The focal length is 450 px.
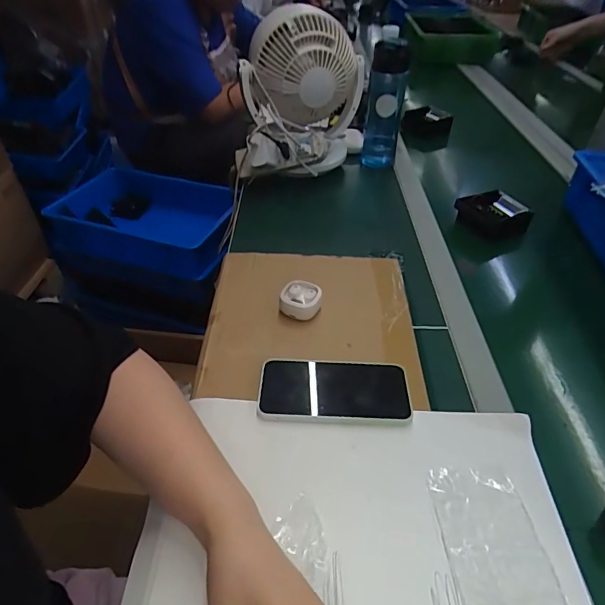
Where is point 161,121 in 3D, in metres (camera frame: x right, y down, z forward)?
(-0.470, -0.602, 1.476)

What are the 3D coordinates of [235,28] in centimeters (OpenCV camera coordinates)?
(-26.2, -106.6, 172.6)

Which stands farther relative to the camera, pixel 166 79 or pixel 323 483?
pixel 166 79

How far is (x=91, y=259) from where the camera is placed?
1150mm

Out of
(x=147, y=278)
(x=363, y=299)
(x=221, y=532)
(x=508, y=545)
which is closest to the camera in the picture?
(x=221, y=532)

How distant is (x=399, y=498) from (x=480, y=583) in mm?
84

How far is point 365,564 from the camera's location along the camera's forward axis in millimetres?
361

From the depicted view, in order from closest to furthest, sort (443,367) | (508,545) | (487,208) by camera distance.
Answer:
(508,545)
(443,367)
(487,208)

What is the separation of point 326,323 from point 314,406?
140 mm

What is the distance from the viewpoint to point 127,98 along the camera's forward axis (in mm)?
1607

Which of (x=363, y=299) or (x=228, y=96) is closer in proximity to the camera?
(x=363, y=299)

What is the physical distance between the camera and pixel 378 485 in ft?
1.337

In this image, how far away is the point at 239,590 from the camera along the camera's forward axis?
284 mm

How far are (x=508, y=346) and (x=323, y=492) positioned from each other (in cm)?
96.3

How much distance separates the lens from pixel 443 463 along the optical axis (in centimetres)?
42.1

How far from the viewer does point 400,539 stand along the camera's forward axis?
374 mm

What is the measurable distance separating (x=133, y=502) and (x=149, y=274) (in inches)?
20.01

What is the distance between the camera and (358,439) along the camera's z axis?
0.436m

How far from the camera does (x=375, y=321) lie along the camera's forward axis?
0.572m

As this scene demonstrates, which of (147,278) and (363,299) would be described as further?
(147,278)

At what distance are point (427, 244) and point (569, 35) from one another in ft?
5.939

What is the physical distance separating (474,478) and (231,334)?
30.8 centimetres

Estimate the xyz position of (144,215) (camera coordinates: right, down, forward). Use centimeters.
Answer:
(-44.7, -24.6, 125.5)
